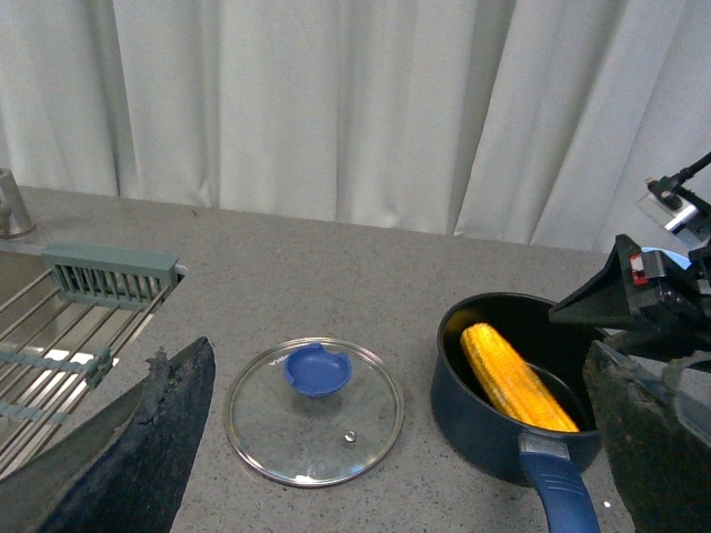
how far is the spot at pixel [171, 138] from the spot at pixel [43, 272] in real life -> Approx. 27.5cm.
Check whether the distance from the camera to the spot at pixel [171, 138] exceeds 33cm. -> Yes.
What depth would a depth sensor at the camera report for the spot at pixel [91, 167]? -> Approx. 75.3cm.
Length of the straight line joining the spot at pixel [61, 51] and the spot at pixel [399, 474]? -> Approx. 72.8cm.
